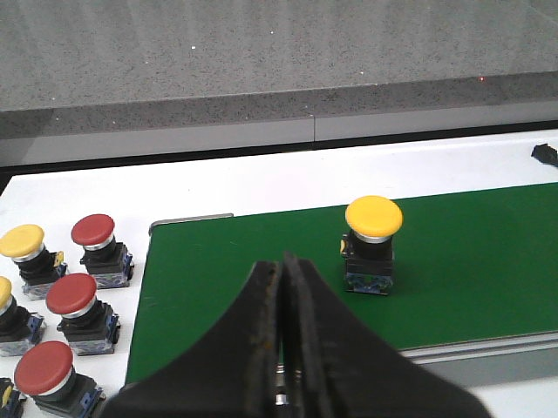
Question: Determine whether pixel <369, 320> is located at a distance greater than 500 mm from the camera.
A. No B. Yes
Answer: A

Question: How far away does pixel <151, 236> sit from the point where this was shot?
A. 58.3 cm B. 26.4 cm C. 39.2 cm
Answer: C

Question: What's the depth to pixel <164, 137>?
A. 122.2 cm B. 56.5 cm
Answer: B

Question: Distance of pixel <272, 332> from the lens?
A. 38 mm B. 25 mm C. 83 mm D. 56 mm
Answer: C

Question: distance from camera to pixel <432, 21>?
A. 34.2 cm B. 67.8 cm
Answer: B

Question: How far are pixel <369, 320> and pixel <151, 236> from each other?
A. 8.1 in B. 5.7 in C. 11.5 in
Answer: A

